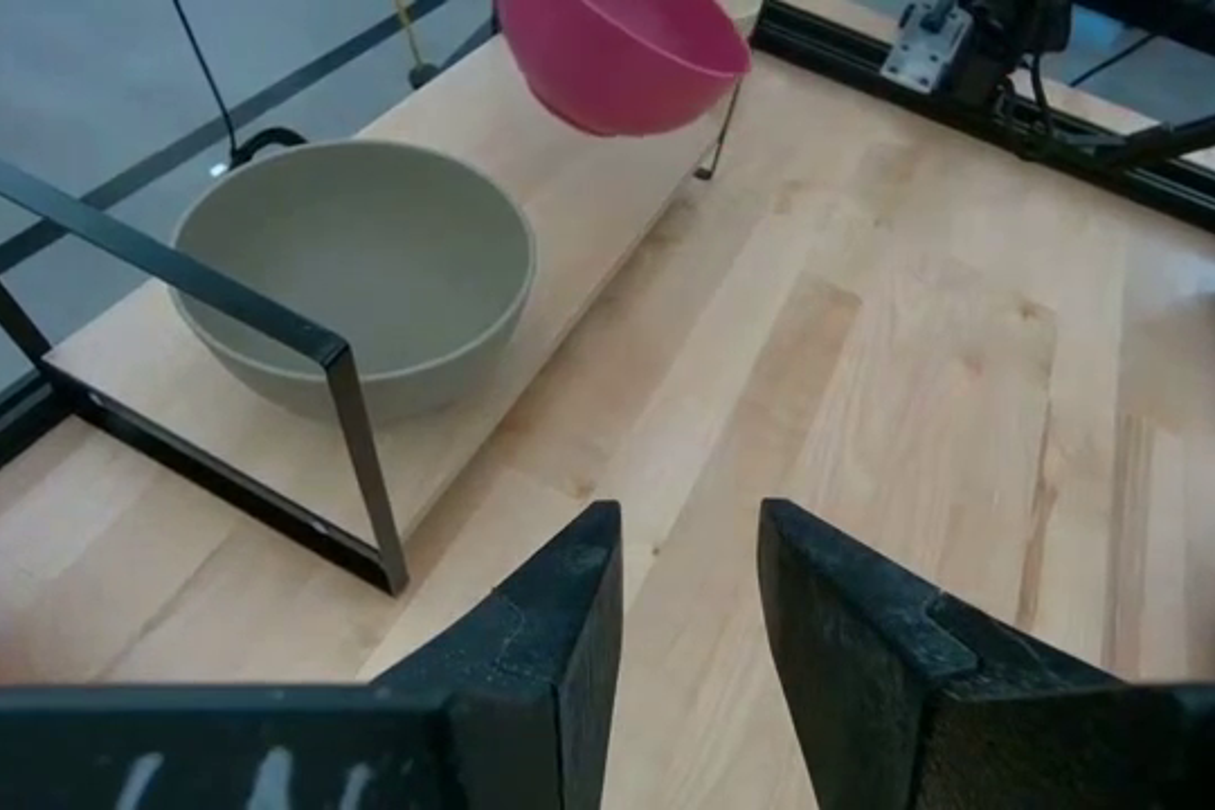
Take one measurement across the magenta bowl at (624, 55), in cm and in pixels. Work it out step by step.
Real span ≈ 12.8 cm
Edge pixels: (518, 68), (748, 68)
Span in pixels = 748 - 518 = 230 px
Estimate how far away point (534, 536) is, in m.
0.37
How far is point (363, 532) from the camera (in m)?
0.31
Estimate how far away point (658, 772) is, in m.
0.31
